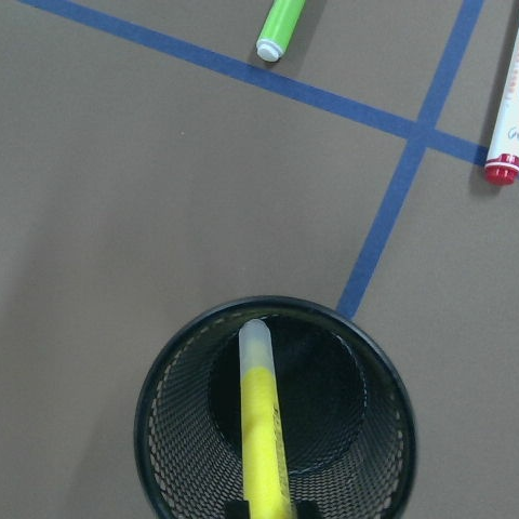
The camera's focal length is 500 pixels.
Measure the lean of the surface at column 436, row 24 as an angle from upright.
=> about 90°
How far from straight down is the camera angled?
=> about 8°
